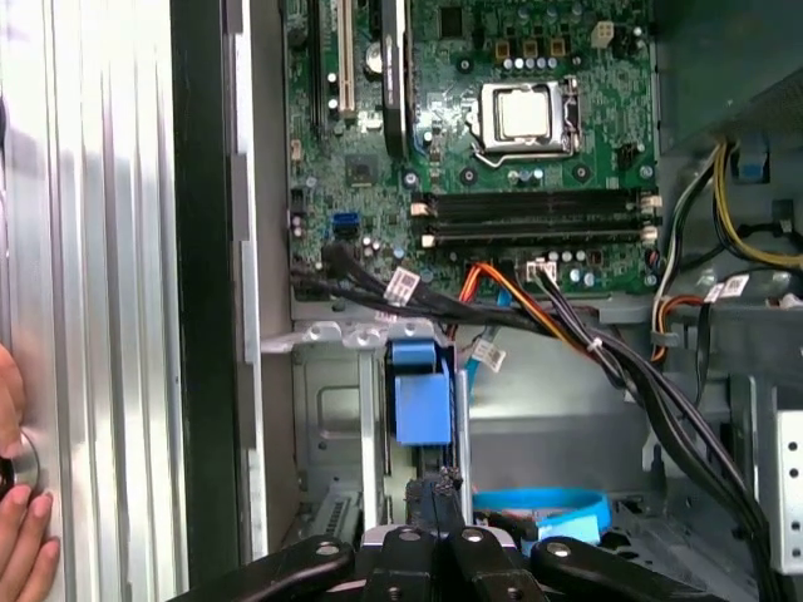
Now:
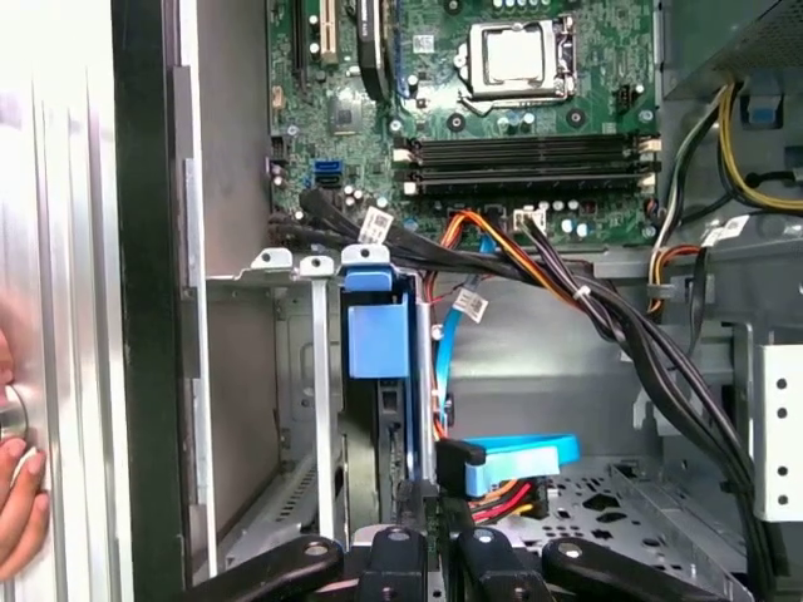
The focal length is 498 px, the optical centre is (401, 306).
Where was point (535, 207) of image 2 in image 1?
[545, 259]
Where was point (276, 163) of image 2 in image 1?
[296, 215]
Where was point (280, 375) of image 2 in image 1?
[297, 419]
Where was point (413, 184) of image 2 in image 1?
[431, 238]
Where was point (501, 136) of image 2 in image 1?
[511, 189]
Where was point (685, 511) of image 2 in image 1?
[692, 548]
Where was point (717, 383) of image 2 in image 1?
[716, 421]
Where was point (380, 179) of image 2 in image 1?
[396, 230]
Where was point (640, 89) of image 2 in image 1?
[641, 148]
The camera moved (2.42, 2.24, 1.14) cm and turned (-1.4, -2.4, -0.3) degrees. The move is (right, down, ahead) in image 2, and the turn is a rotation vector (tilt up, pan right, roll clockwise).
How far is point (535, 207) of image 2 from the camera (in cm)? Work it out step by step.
Same point in image 1: (545, 259)
Lens distortion: small
Corrected for the turn = (545, 259) rotated by (1.4, 2.4, 0.3) degrees = (569, 247)
Parallax in y = 247 - 207 = 40 px
Pixels from centre = 247 - 306 = -59 px
Depth = (focal length * move down - pixels from centre * move ahead) / parallax = (498 * 2.24 - (-59) * 1.14) / 40 = (1115.52 - (-67.26)) / 40 = 1182.78 / 40 = 29.6 cm
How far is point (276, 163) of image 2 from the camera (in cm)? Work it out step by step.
Same point in image 1: (296, 215)
Lens distortion: small
Corrected for the turn = (296, 215) rotated by (1.4, 2.4, 0.3) degrees = (318, 203)
Parallax in x = 318 - 276 = 42 px
Pixels from centre = 318 - 401 = -83 px
Depth = (focal length * move right - pixels from centre * move ahead) / parallax = (498 * 2.42 - (-83) * 1.14) / 42 = (1205.16 - (-94.62)) / 42 = 1299.78 / 42 = 30.9 cm
